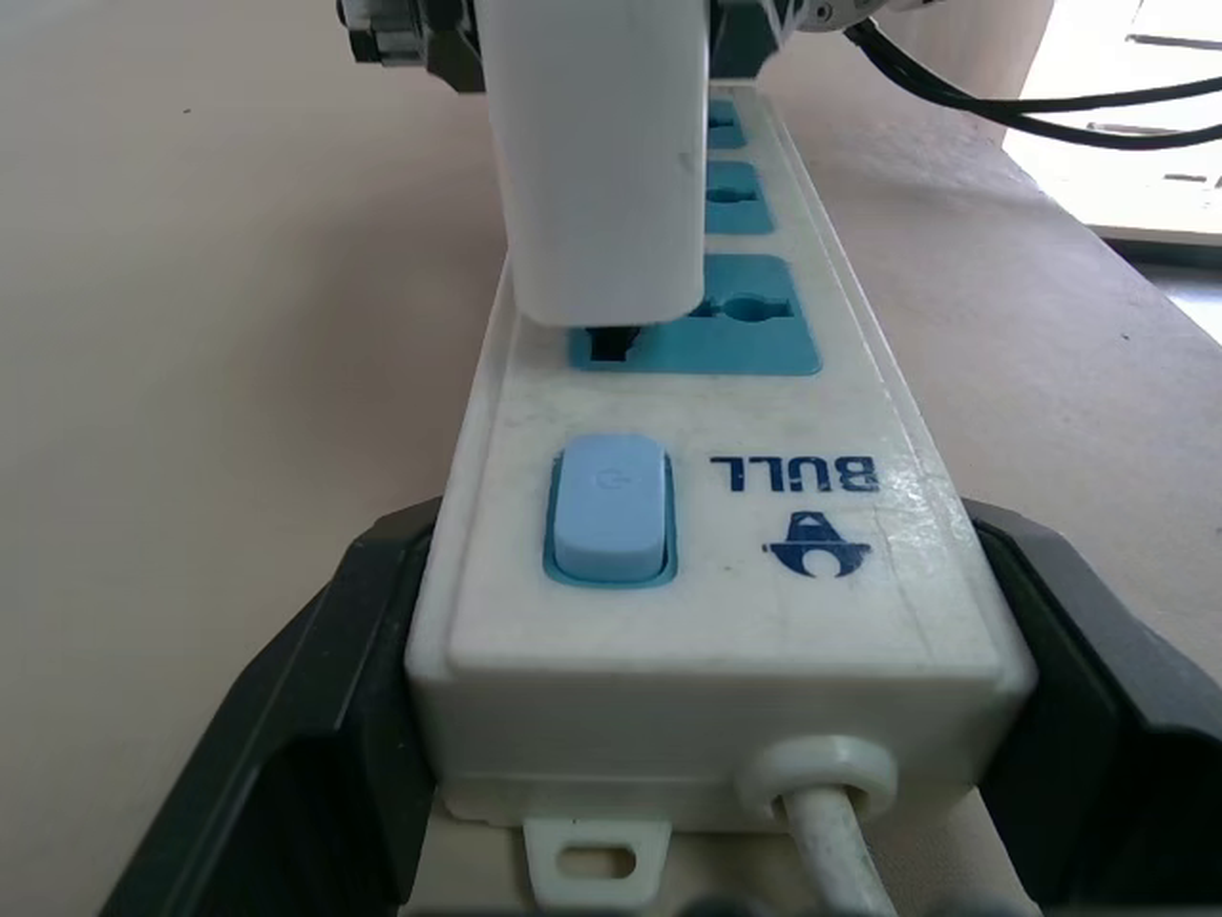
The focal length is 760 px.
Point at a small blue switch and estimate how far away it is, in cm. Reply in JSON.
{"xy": [608, 514], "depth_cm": 7.4}
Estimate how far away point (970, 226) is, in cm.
22.7
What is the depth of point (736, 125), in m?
0.174
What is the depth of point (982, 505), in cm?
8.2
